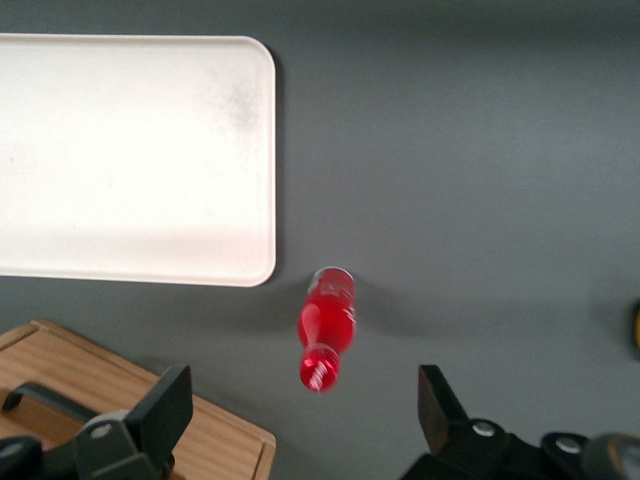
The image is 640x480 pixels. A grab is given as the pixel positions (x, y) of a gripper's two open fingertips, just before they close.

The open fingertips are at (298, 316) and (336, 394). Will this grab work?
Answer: Yes

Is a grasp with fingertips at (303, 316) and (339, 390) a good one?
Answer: Yes

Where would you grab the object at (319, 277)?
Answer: [[292, 324], [331, 392]]

